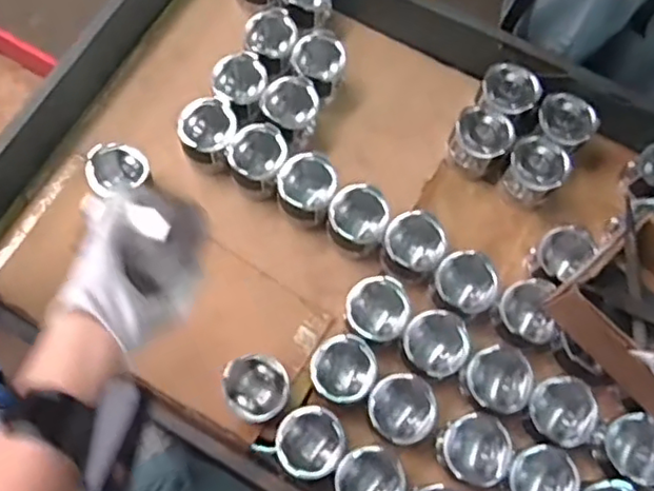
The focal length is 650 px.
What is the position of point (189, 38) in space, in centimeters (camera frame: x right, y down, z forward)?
(-22.5, -33.7, 104.9)

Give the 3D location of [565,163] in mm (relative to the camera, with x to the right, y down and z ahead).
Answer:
(330, -114, 927)

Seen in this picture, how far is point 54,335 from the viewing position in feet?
1.490

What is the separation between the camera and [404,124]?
104.2 centimetres

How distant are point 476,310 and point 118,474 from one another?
0.562m

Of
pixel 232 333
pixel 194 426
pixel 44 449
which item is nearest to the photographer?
pixel 44 449

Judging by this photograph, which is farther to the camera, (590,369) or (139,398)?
(590,369)

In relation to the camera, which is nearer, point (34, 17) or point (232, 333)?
point (232, 333)

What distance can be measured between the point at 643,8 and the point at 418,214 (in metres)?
0.393

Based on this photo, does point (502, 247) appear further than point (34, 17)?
No

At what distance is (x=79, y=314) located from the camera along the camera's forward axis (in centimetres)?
46.3

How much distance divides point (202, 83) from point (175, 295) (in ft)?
1.863

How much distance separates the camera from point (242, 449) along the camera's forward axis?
0.802 metres

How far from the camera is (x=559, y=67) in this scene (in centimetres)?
94.4

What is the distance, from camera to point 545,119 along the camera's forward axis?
0.986 m

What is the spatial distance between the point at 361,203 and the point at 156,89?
0.389 metres

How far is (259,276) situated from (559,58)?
52.9 centimetres

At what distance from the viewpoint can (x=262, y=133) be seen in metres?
0.929

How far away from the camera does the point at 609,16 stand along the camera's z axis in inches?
35.85

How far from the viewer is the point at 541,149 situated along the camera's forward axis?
942 millimetres

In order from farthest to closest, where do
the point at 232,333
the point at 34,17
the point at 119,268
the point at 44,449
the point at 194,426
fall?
the point at 34,17 → the point at 232,333 → the point at 194,426 → the point at 119,268 → the point at 44,449

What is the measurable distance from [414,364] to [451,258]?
0.486 feet

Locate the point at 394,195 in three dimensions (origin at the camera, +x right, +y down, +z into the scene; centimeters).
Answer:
(10.4, -7.8, 101.7)
